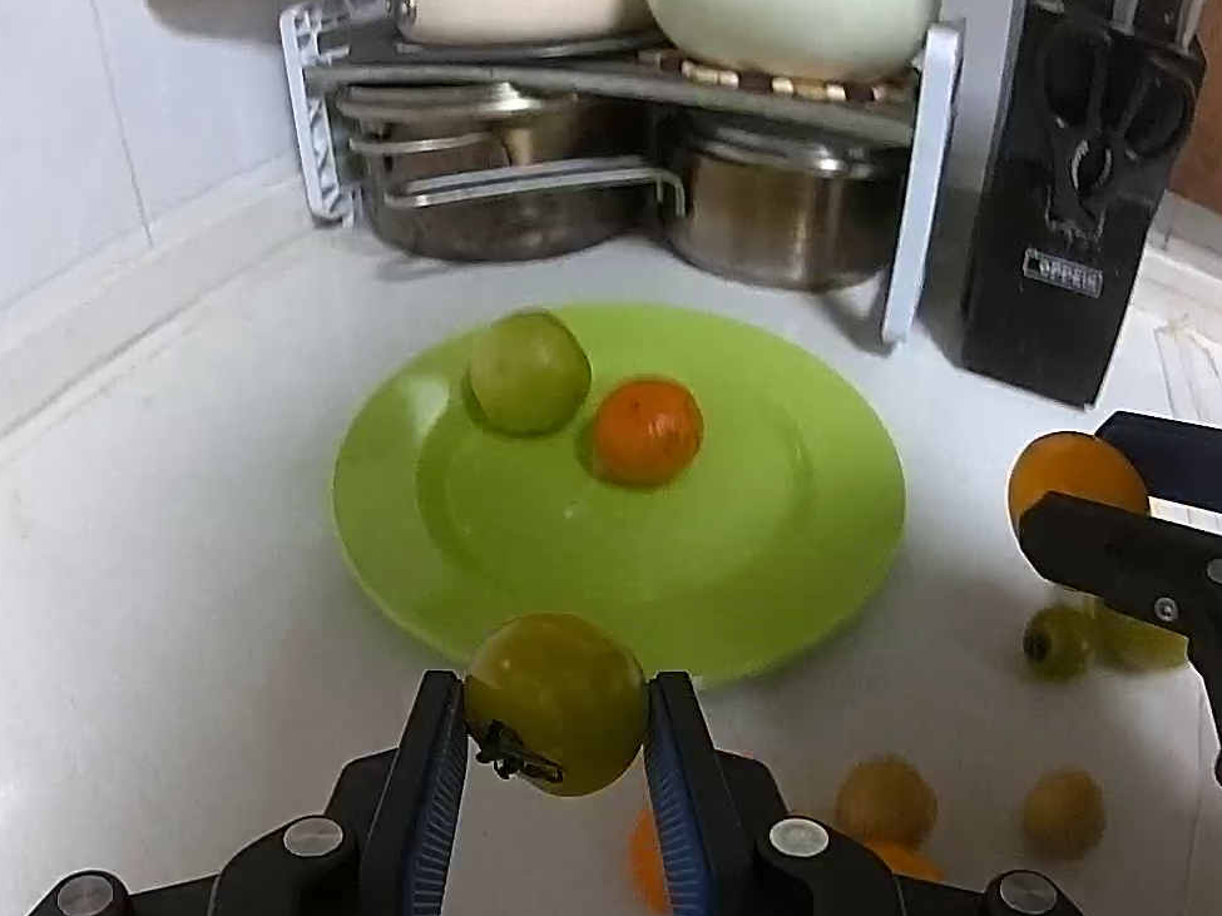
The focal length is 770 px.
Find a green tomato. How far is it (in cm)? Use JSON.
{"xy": [558, 703], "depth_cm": 10.8}
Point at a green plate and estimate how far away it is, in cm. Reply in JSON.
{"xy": [827, 550], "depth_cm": 26.3}
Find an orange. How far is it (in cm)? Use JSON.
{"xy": [1065, 469], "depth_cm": 13.9}
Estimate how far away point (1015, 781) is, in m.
0.202
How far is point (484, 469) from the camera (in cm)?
31.3
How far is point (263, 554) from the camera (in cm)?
29.2
